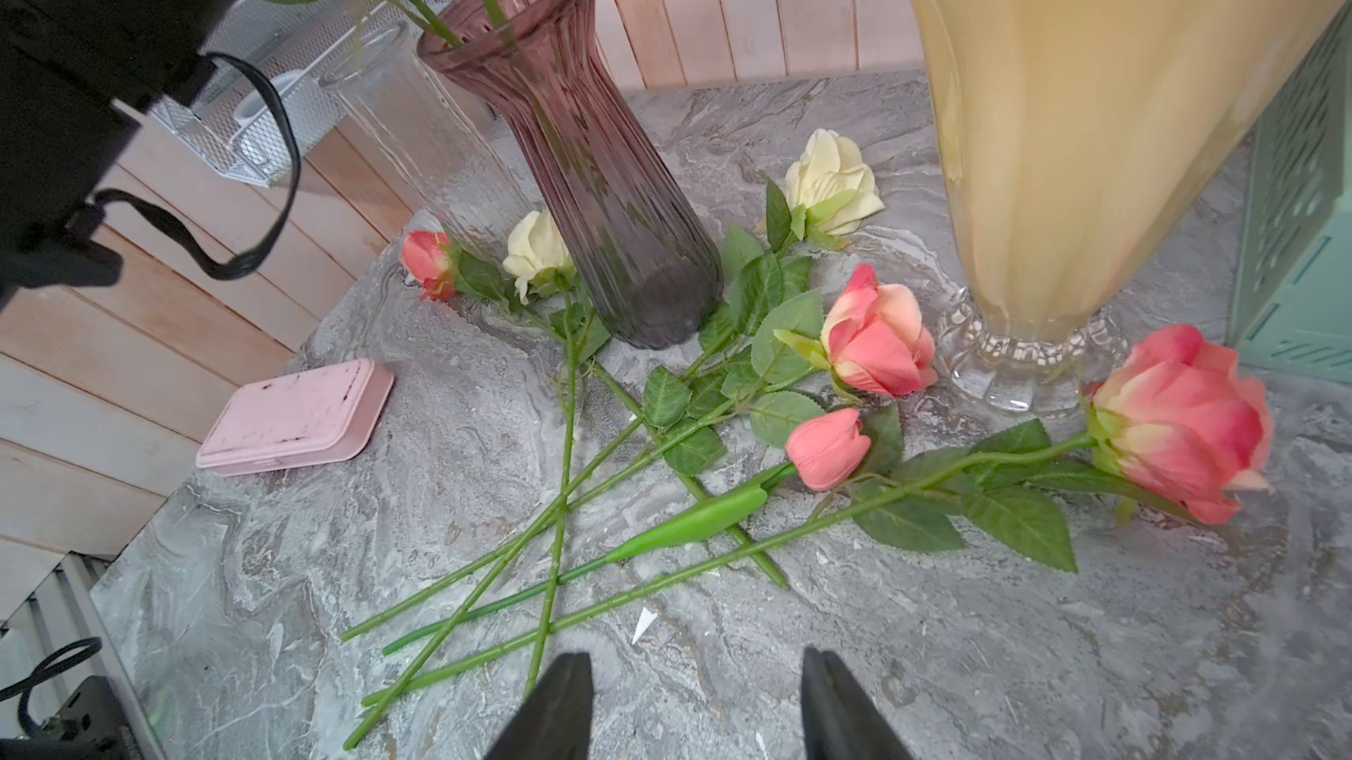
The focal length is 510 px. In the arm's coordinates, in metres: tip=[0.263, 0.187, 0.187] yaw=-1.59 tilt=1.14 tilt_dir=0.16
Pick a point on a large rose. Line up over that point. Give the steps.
Large rose: at (1183, 418)
Spot straight below the gripper: (842, 748)
Error right in the picture ≈ 0.156 m
Error up in the picture ≈ 0.096 m
Picture right, in the arm's axes = (cos(yaw), sin(yaw)) = (cos(-1.59), sin(-1.59)) = (-0.019, -1.000)
Picture up, in the arm's axes = (-sin(yaw), cos(yaw)) = (1.000, -0.019)
Move = error right × picture right + error up × picture up = 0.156 × (-0.019, -1.000) + 0.096 × (1.000, -0.019) = (0.093, -0.158) m
Goal = tip + move = (0.263, 0.187) + (0.093, -0.158) = (0.356, 0.029) m
Distance to move = √(0.093² + (-0.158)²) = 0.183 m
Lined up before moving (within 0.02 m)? 0.183 ≥ 0.02, so no
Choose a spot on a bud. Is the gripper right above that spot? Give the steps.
Bud: at (828, 449)
Spot straight below the gripper: (842, 748)
Error right in the picture ≈ 0.017 m (measured in the arm's xy plane; from this camera angle, the point appears left of the landing spot)
Error up in the picture ≈ 0.122 m
Picture right, in the arm's axes = (cos(yaw), sin(yaw)) = (cos(-1.59), sin(-1.59)) = (-0.019, -1.000)
Picture up, in the arm's axes = (-sin(yaw), cos(yaw)) = (1.000, -0.019)
Move = error right × picture right + error up × picture up = 0.017 × (-0.019, -1.000) + 0.122 × (1.000, -0.019) = (0.122, -0.019) m
Goal = tip + move = (0.263, 0.187) + (0.122, -0.019) = (0.385, 0.168) m
Distance to move = √(0.122² + (-0.019)²) = 0.123 m
Lined up (within 0.02 m)? 0.123 ≥ 0.02, so no
